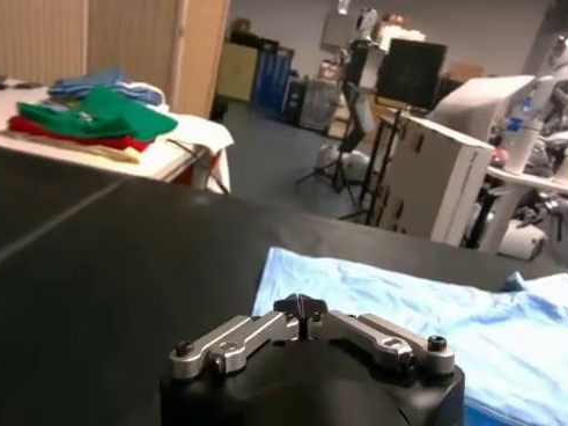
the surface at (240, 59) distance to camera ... 6.93m
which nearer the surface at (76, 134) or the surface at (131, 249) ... The surface at (131, 249)
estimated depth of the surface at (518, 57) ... 6.00m
